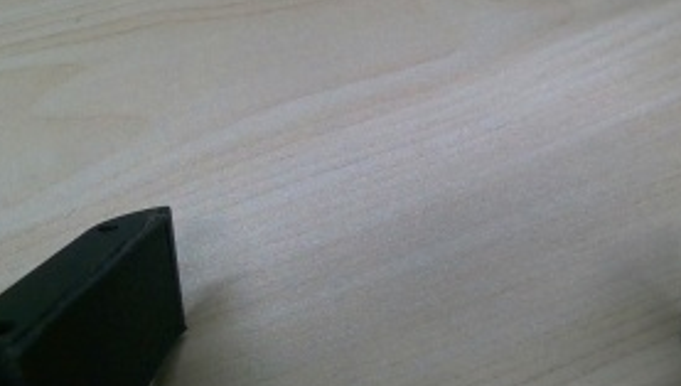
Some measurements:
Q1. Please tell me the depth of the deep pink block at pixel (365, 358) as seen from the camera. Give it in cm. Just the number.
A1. No deep pink block visible

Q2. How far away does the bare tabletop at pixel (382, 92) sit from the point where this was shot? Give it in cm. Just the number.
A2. 12.4

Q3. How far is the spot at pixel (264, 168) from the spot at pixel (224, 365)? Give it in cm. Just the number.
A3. 4.1

